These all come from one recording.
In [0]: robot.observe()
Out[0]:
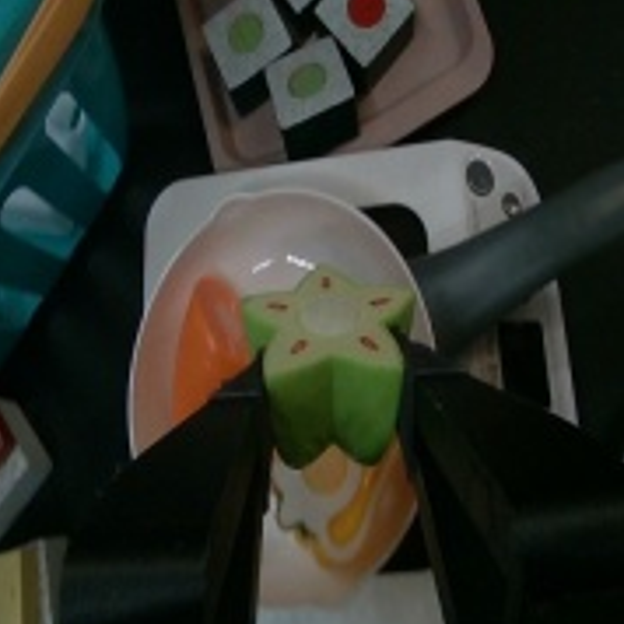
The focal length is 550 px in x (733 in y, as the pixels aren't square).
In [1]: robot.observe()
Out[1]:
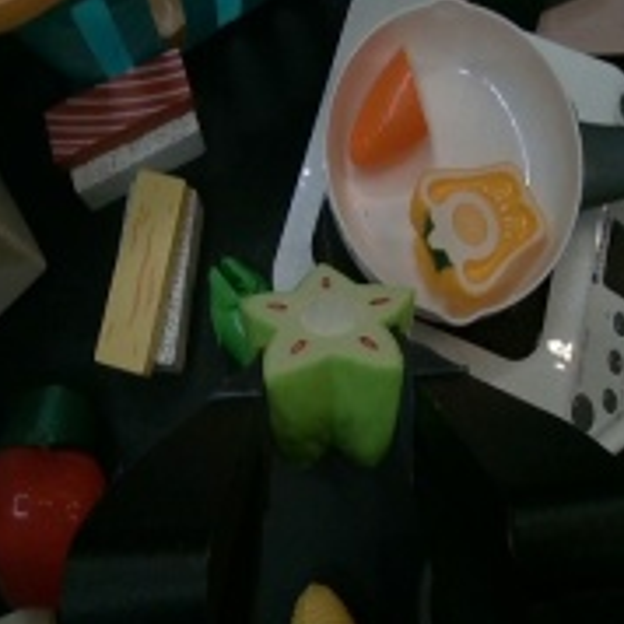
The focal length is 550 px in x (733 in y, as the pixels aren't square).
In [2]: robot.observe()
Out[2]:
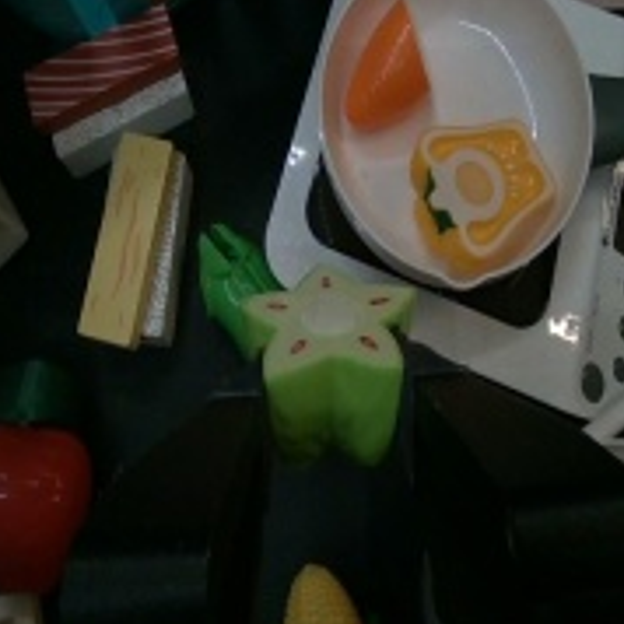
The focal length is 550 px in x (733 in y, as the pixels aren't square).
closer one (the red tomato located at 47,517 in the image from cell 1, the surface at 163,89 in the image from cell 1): The red tomato located at 47,517 in the image from cell 1.
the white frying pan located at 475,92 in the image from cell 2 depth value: 251 millimeters.
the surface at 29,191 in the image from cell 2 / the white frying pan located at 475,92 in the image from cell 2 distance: 235 millimeters.
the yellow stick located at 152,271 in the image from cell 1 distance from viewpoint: 281 millimeters.
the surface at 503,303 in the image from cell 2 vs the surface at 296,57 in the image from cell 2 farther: The surface at 296,57 in the image from cell 2.
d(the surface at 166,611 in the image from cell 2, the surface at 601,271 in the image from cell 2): 257 millimeters.
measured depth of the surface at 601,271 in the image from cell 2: 267 millimeters.
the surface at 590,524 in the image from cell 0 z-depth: 73 millimeters.
